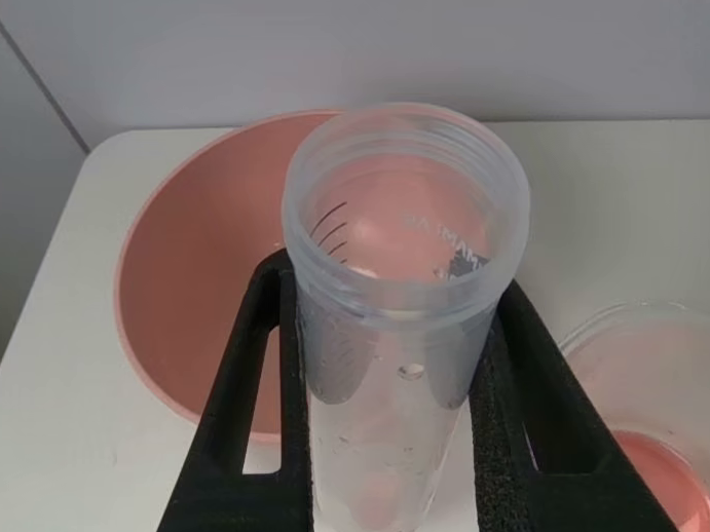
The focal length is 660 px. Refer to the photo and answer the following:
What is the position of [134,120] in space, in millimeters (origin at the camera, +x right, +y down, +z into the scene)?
(-136, -89, 405)

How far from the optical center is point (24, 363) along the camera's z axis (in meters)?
0.34

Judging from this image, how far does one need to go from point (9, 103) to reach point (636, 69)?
0.36 meters

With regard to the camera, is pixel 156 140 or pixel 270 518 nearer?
pixel 270 518

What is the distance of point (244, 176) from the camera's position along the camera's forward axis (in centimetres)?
30.2

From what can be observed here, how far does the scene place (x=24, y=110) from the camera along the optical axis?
405 mm

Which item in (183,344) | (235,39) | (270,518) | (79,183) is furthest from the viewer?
(79,183)

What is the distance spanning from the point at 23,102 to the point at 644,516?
421mm

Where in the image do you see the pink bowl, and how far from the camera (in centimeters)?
[187, 268], 29.5 centimeters

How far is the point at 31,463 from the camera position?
31.2 cm

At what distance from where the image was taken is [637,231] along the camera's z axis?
12.93 inches

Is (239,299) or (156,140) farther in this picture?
(156,140)

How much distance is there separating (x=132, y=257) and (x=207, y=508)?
211 millimetres

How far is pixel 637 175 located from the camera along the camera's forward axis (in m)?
0.35

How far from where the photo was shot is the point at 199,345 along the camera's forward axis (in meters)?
0.29

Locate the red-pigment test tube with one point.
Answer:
(393, 391)

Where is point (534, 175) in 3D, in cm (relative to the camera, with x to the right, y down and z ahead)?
(9.4, -4.8, 35.6)

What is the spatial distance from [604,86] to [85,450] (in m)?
0.32

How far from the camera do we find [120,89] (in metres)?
0.38
